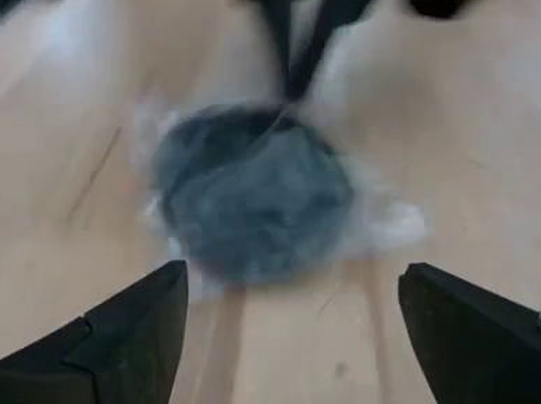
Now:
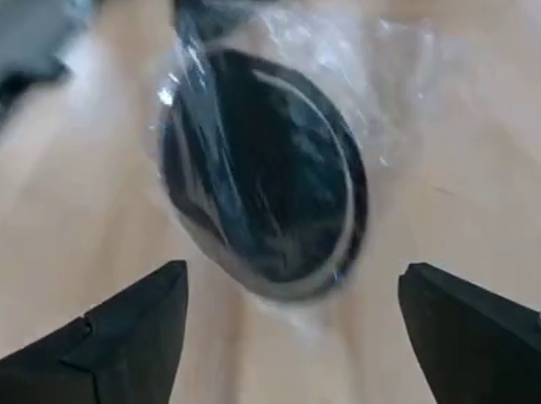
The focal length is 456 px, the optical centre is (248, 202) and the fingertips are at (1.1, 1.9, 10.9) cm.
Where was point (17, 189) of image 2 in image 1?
out of view
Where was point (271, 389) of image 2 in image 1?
[274, 351]
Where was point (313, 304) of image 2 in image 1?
[326, 265]
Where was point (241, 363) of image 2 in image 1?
[239, 320]
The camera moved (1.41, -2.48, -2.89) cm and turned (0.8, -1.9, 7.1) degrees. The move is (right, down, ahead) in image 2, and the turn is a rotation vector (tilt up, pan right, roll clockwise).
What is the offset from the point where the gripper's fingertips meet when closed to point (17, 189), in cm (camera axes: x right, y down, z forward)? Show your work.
In image 1: out of view, so can't triangulate
Estimated depth ≈ 26.7 cm
Right of the camera = (x − centre x) × depth / focal length = (17 − 248) × 26.7 / 456 = -13.5 cm
Down from the camera = (y − centre y) × depth / focal length = (189 − 202) × 26.7 / 456 = -0.8 cm
Offset = (right, down, depth) − fingertips = (-13.5, -0.8, 26.7) − (1.1, 1.9, 10.9) = (-14.6, -2.7, 15.8) cm
Between the fingers? no
